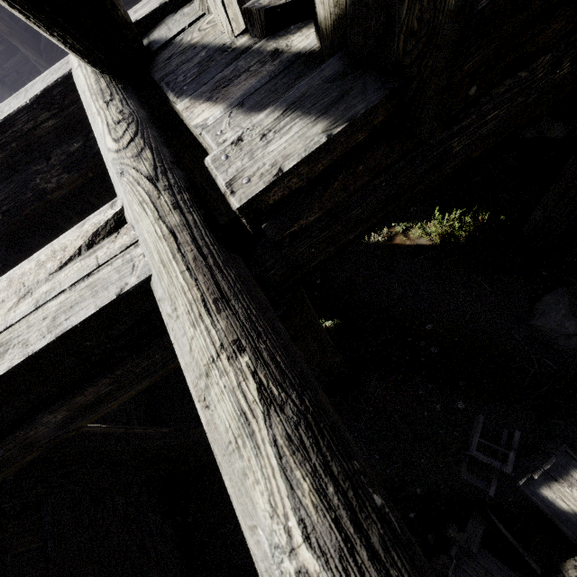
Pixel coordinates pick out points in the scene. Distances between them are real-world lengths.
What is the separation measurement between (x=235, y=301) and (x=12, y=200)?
3.25 metres

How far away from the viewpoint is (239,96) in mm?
1676

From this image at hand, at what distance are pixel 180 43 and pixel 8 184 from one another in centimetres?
215

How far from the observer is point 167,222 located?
125cm

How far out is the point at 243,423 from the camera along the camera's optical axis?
815mm

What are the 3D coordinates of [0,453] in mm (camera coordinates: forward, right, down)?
(1639, -1636, 935)

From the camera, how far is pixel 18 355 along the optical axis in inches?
49.5

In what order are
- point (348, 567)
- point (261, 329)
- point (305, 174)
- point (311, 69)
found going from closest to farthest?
point (348, 567) → point (261, 329) → point (305, 174) → point (311, 69)

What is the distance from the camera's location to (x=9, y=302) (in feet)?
4.69

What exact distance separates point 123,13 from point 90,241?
1.40m

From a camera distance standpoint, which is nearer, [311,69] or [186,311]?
[186,311]

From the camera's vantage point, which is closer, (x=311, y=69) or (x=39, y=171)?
(x=311, y=69)

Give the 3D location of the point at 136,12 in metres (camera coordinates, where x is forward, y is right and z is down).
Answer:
(2.50, -1.32, -2.40)

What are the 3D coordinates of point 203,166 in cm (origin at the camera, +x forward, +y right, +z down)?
(370, -109, -157)

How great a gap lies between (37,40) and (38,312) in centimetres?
1240

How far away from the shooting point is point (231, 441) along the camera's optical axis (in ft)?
2.68

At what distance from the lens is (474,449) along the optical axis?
14.8ft

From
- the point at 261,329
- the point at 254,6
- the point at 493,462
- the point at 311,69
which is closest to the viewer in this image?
the point at 261,329

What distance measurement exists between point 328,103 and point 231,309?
96 centimetres

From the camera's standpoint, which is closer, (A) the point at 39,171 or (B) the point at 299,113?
(B) the point at 299,113

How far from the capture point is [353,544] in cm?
66

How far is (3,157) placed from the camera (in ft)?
8.64

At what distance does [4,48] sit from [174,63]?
1390 centimetres
